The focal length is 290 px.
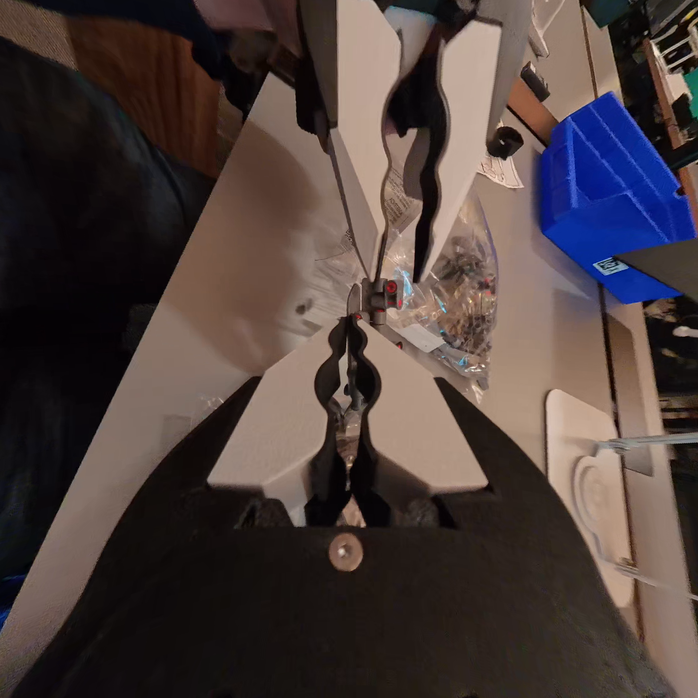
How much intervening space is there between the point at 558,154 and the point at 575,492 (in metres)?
0.493

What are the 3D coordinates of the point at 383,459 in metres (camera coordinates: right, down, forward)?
(0.008, 0.026, 0.069)

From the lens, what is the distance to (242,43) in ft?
0.834

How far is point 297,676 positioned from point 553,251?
567 millimetres

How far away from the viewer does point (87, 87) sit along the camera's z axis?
288 mm

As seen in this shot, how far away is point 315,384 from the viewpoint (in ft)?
0.301

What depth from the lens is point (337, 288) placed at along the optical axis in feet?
0.820

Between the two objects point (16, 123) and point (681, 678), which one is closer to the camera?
point (16, 123)

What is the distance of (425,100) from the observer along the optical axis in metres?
0.133

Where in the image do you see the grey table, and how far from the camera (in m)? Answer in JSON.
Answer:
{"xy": [234, 283], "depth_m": 0.208}

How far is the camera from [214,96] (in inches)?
21.50

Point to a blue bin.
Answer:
(612, 196)

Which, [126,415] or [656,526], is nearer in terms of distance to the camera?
[126,415]

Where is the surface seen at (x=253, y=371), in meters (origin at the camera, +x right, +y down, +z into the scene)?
(-0.066, 0.016, 0.201)

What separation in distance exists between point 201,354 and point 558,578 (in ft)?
0.634

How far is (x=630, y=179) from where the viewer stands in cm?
53.0

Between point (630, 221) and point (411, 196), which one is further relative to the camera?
point (630, 221)

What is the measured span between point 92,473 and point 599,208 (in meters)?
0.574

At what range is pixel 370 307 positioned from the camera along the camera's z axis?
152 mm
